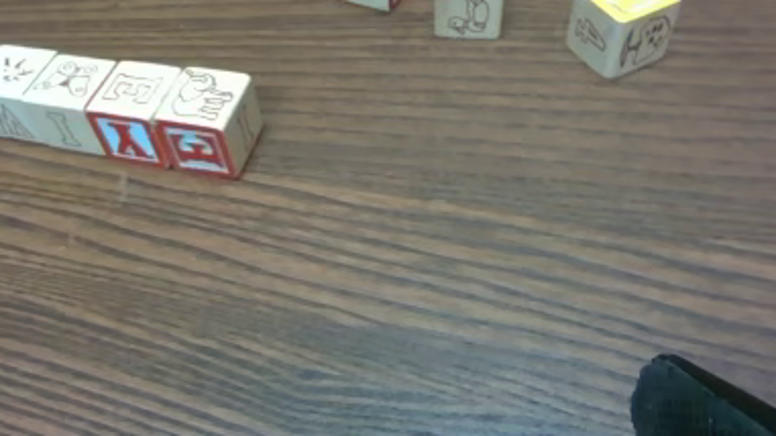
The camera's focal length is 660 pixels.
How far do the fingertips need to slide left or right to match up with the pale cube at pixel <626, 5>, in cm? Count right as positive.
12.0
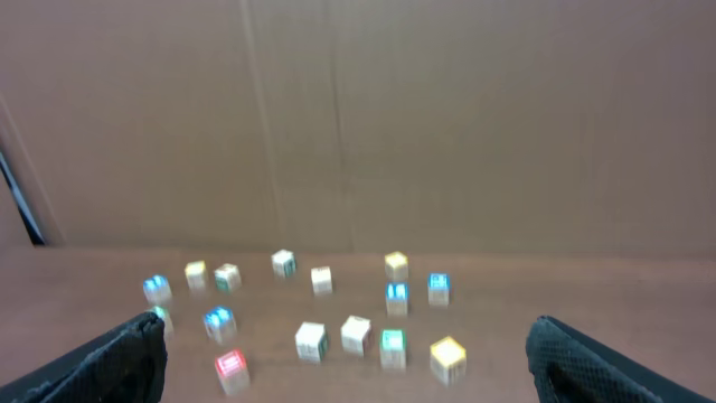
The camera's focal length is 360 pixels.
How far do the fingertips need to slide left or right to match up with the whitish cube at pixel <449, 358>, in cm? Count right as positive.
10.3
